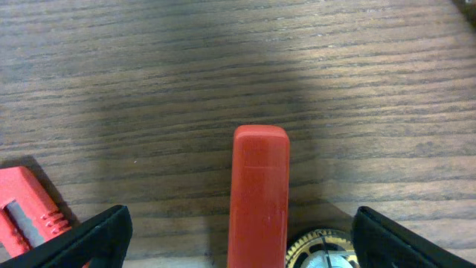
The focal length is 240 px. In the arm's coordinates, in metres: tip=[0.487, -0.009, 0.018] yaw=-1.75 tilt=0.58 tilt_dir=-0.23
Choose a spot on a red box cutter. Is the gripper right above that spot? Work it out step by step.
Red box cutter: at (260, 172)
Going straight down, the gripper lands at: (237, 220)
Error right in the image: about 0.008 m
Error up in the image: about 0.019 m
Image right, in the arm's axes = (cos(yaw), sin(yaw)) = (cos(-1.75), sin(-1.75)) = (-0.178, -0.984)
Image up, in the arm's axes = (-sin(yaw), cos(yaw)) = (0.984, -0.178)
Move = error right * image right + error up * image up = 0.008 * (-0.178, -0.984) + 0.019 * (0.984, -0.178) = (0.017, -0.011) m
Goal = tip + move = (0.487, -0.009) + (0.017, -0.011) = (0.504, -0.020) m
Length of the move = sqrt(0.017^2 + (-0.011)^2) = 0.02025 m
Lined up (within 0.02 m)? 0.02025 >= 0.02, so no
